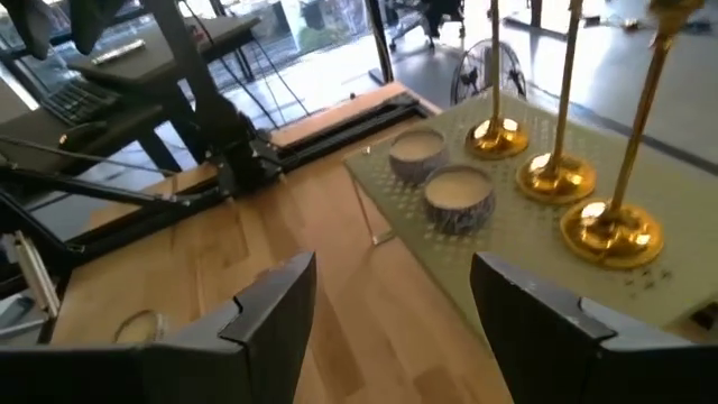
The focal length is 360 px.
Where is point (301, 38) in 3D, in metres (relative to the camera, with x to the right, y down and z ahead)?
(-0.639, -1.608, 3.557)

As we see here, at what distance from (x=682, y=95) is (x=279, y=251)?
7.950ft

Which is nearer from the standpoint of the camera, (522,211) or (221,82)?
(522,211)

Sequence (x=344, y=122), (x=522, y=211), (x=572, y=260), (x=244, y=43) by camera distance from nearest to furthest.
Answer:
(x=572, y=260) < (x=522, y=211) < (x=344, y=122) < (x=244, y=43)

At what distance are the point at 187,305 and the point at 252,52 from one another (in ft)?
11.581

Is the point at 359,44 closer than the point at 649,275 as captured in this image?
No

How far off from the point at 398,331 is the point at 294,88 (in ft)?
10.405

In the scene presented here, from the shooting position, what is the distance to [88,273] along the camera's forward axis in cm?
64.4

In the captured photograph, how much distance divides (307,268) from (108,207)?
0.874 m

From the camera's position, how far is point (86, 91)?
1156 millimetres

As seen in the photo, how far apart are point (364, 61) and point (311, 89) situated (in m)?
0.585

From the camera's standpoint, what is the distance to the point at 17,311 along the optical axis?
0.621 metres

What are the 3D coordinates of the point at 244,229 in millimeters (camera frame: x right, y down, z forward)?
(-213, 47, 632)

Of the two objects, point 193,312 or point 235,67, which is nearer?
point 193,312

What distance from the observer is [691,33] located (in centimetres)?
242.0

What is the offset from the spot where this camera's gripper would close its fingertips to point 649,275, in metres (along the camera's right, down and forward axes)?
(0.184, 0.032, 0.138)

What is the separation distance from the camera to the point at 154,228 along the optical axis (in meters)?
0.689

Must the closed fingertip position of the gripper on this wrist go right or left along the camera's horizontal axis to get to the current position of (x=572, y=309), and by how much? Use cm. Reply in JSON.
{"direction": "right", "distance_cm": 2.9}

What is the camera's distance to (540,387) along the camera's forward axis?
7.3cm

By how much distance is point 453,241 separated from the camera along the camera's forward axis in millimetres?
311

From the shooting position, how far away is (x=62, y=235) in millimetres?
697

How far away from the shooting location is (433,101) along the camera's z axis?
2539 millimetres

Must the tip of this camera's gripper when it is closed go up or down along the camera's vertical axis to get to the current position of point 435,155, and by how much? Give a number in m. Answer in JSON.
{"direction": "up", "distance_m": 0.063}

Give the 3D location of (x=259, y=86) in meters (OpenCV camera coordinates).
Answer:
(-1.035, -1.121, 3.519)

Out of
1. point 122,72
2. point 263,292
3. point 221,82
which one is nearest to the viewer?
point 263,292

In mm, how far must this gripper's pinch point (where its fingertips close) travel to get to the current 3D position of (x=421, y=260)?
203

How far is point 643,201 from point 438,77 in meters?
2.704
